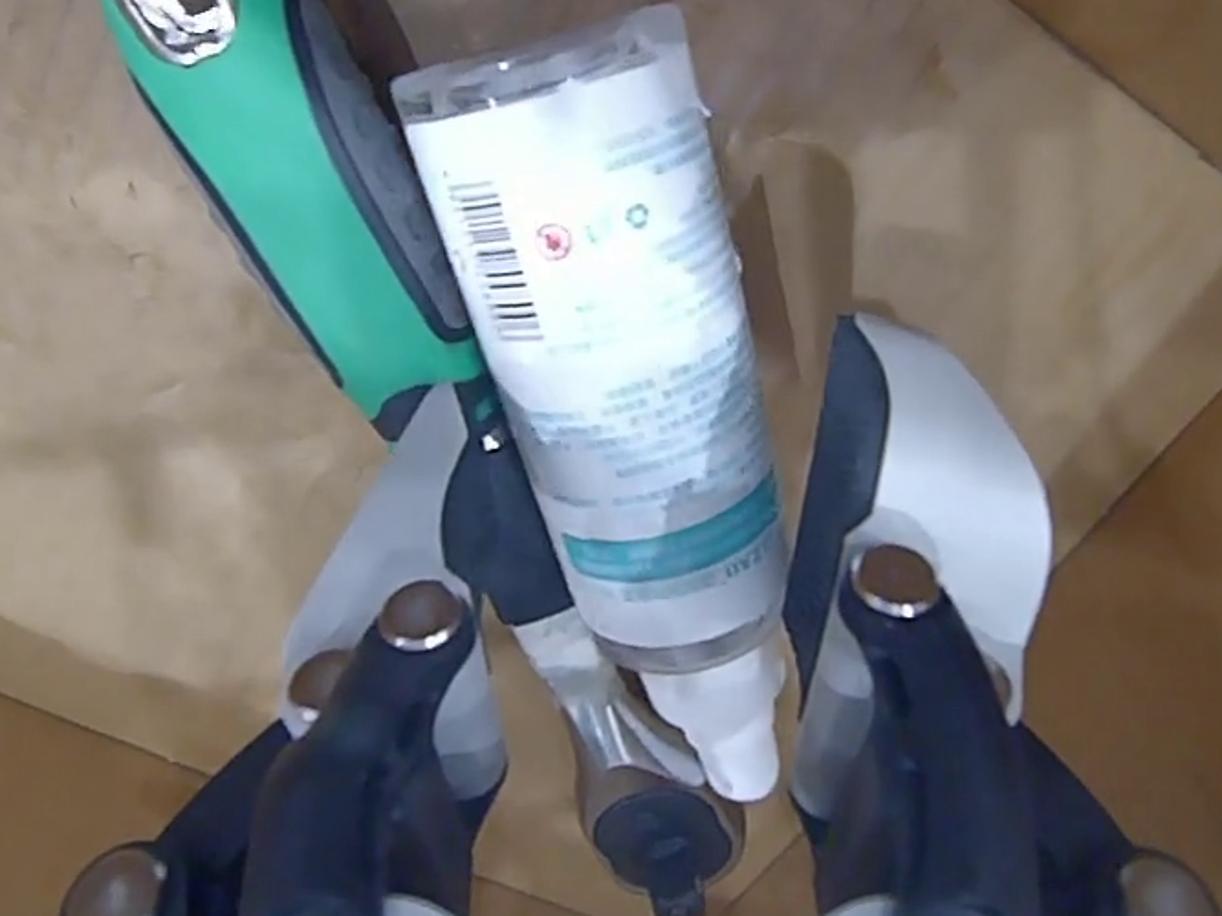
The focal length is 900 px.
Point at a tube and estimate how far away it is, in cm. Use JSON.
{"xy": [592, 244], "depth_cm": 11.5}
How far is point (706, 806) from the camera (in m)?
0.158
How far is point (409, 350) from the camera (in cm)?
13.8
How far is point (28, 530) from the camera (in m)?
0.174
